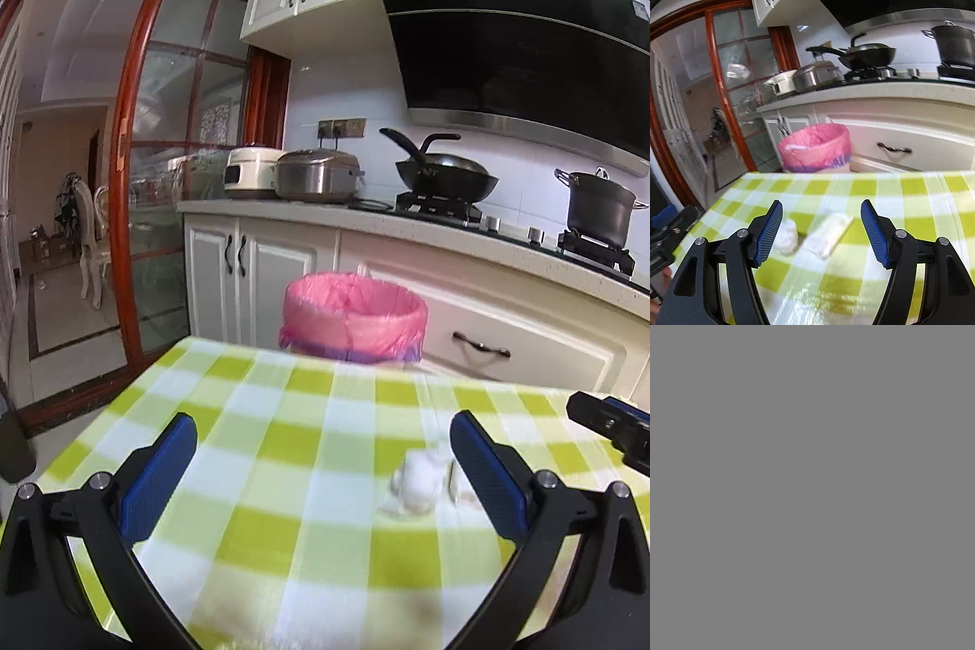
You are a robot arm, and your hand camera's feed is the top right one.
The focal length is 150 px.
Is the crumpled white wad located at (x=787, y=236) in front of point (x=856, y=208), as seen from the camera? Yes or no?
Yes.
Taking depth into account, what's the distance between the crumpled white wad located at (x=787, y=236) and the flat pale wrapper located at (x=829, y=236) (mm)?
Best guess: 66 mm.
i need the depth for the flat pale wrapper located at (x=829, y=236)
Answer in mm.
The depth is 215 mm.
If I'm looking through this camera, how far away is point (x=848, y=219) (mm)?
It's 241 mm away.
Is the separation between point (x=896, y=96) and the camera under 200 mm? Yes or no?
No.
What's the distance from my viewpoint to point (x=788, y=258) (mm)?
It's 219 mm away.
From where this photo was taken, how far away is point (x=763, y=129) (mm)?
It's 1485 mm away.
